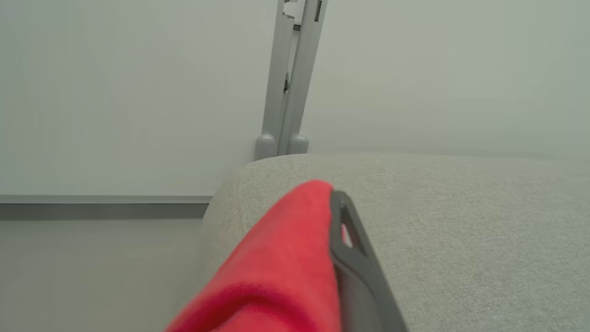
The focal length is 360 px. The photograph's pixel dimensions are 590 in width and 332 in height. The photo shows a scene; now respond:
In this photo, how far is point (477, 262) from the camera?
31.6cm

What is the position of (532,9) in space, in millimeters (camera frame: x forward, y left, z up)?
(729, -491, 325)

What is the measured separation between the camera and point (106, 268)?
27.30 inches

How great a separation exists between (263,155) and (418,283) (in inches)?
20.66

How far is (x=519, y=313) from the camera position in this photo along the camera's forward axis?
270 millimetres

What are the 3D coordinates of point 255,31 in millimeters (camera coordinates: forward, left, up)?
(657, 68, 236)

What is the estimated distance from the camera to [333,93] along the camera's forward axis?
745 mm

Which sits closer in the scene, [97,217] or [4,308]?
[4,308]

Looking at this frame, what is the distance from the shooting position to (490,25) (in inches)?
28.80

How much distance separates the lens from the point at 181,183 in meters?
0.779

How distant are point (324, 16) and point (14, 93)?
0.548 metres

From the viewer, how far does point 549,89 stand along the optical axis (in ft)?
2.776

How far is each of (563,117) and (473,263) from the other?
832mm

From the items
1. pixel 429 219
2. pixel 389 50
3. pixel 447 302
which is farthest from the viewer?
pixel 389 50

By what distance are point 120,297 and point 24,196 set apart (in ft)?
0.960

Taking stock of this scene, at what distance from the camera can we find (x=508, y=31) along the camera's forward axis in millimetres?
747

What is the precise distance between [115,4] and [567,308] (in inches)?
27.96

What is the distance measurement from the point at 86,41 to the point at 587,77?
1.091m

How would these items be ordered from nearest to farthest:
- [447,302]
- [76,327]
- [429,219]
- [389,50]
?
[447,302] < [429,219] < [76,327] < [389,50]

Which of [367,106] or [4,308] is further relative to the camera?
[367,106]

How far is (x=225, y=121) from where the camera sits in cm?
72.8

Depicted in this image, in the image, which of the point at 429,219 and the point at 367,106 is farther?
the point at 367,106

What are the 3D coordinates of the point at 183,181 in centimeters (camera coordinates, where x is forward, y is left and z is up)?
(77.8, 23.7, -3.3)
